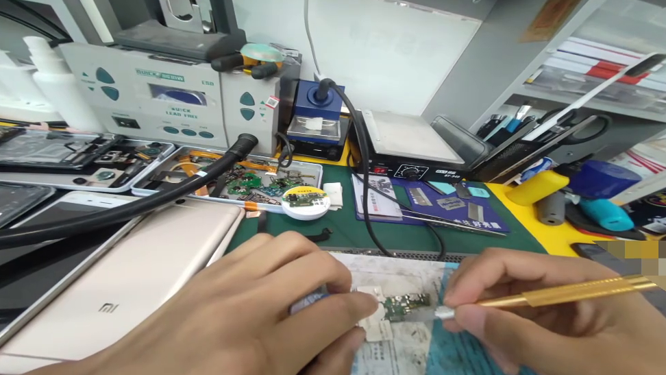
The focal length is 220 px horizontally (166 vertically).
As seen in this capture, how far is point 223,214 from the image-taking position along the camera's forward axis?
8.12 inches

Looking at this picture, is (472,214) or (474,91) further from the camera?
(474,91)

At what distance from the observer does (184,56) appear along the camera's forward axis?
0.19 metres

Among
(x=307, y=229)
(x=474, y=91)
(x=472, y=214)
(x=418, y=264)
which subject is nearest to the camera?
(x=418, y=264)

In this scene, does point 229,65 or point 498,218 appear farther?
point 498,218

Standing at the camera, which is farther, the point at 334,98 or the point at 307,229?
the point at 334,98

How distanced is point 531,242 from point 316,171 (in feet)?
0.94

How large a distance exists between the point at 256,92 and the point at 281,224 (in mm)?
179

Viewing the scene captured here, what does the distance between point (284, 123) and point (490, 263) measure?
0.910 ft

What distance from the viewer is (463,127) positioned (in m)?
0.35

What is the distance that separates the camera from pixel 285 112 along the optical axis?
0.30 m

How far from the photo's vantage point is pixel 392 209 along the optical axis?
263 millimetres

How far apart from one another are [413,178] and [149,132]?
0.34 m

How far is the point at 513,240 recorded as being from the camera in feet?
0.87

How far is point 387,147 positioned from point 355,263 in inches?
7.76

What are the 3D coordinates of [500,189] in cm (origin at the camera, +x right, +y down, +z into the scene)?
(27.2, 0.3, 35.5)

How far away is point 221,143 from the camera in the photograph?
0.26 meters

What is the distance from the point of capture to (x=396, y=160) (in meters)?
0.29

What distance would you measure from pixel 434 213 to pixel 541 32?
315mm

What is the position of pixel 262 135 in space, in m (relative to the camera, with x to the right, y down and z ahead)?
(-0.083, -0.082, 0.254)

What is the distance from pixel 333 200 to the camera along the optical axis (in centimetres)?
25.6

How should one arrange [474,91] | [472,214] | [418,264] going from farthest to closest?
[474,91] > [472,214] > [418,264]

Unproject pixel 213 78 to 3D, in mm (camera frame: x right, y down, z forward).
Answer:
(-115, -139, 200)
